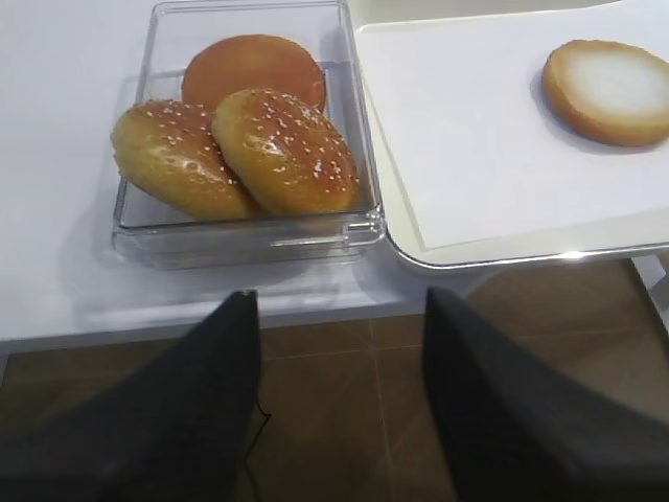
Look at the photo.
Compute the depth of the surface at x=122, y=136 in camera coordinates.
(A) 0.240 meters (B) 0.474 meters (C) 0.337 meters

A

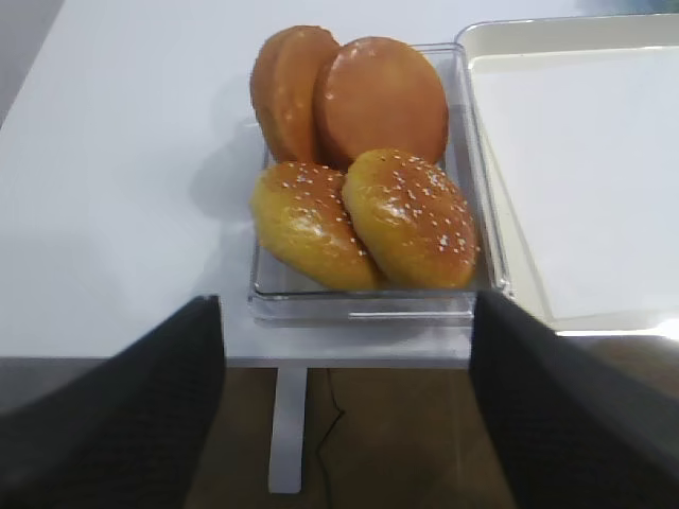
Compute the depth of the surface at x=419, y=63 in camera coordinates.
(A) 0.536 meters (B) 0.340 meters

B

